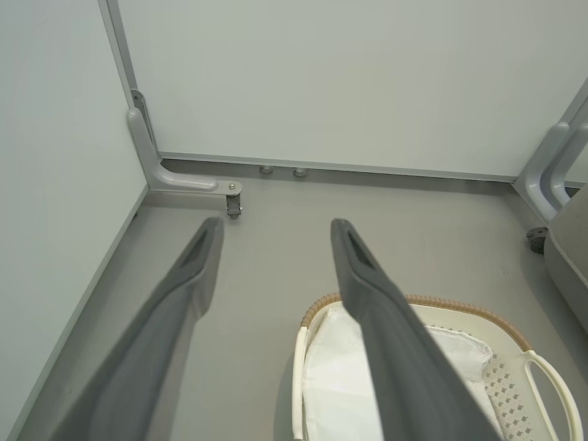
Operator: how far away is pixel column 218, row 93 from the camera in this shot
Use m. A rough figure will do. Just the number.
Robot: 0.63
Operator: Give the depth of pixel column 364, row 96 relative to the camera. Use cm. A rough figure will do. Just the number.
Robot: 65
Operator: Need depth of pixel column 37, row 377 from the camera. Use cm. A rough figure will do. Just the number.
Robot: 36
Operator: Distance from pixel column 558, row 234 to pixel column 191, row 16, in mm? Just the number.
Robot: 798
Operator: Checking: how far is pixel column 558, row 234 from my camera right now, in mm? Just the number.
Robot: 592
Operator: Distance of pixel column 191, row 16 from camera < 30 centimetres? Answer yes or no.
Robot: No.
